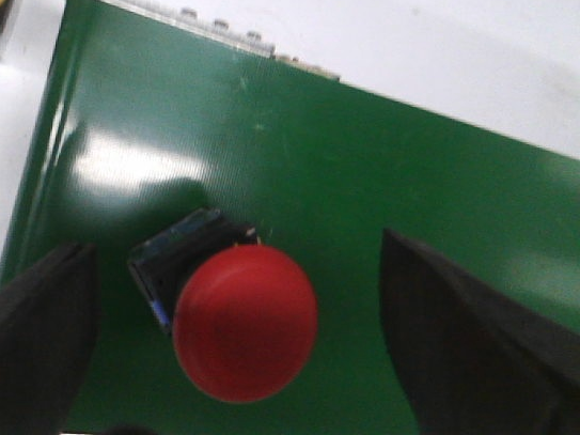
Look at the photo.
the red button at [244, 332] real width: 3.7 cm
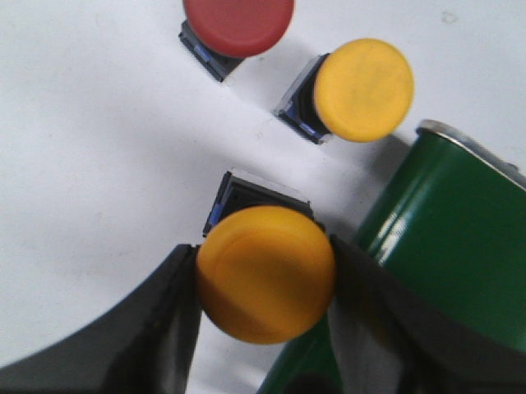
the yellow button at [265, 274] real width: 3.9 cm
